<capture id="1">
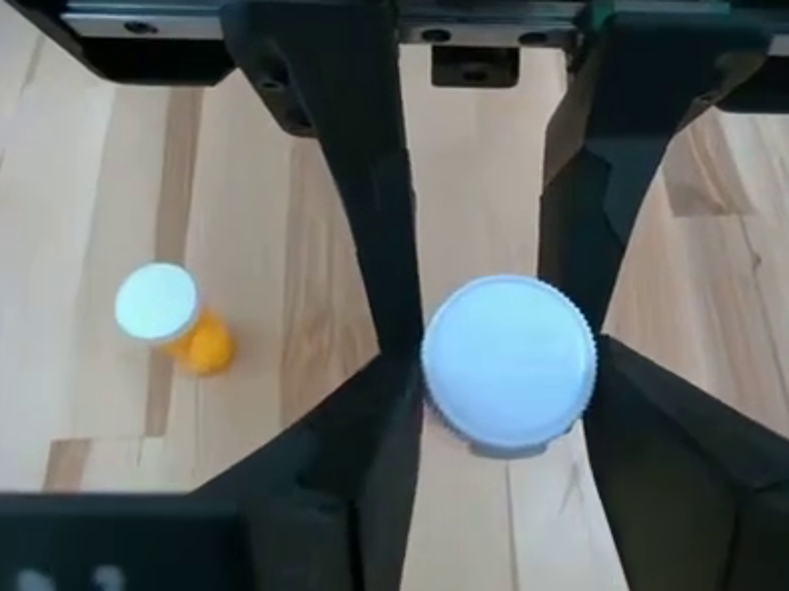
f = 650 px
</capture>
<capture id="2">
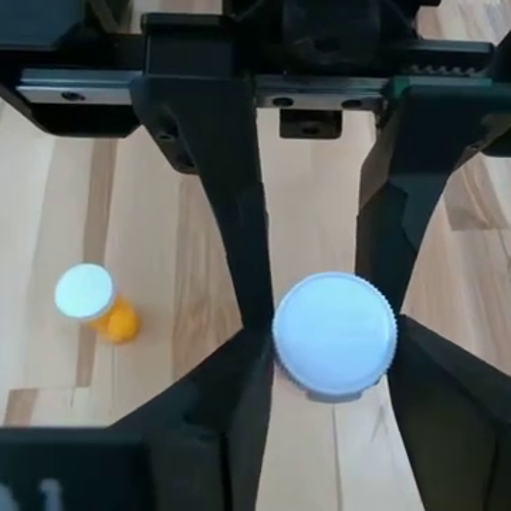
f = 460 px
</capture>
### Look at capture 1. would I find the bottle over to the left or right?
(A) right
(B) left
B

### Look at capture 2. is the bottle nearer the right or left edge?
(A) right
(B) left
B

